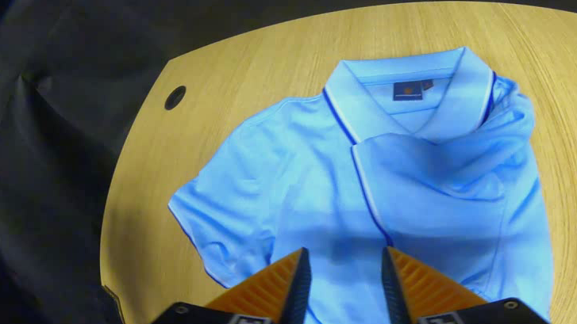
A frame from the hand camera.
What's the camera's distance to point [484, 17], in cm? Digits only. 21.0
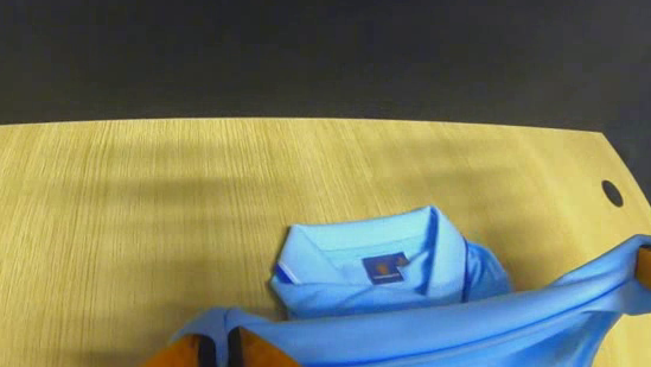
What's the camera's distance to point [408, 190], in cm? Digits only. 38.1
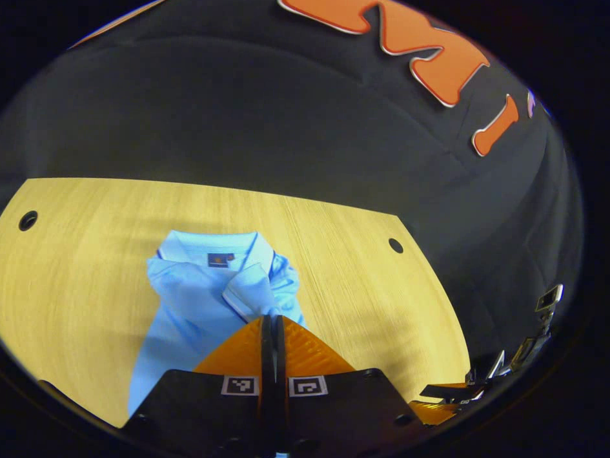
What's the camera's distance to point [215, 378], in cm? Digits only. 5.7
